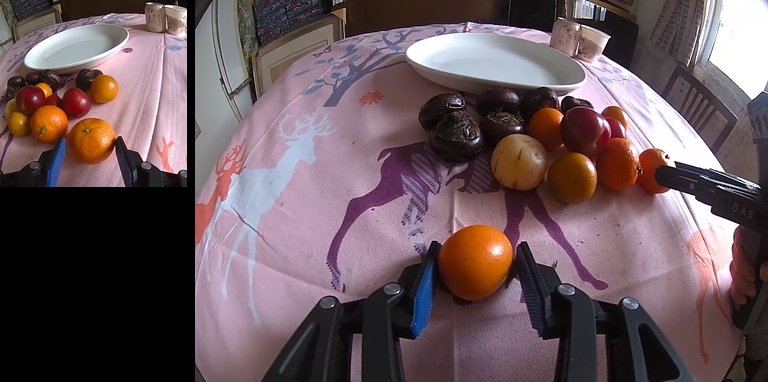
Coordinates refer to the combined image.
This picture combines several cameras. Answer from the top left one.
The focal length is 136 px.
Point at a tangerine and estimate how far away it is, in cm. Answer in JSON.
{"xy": [92, 140], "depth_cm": 11.1}
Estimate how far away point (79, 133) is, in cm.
11.8
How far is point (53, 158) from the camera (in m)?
0.084
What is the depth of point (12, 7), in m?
1.115
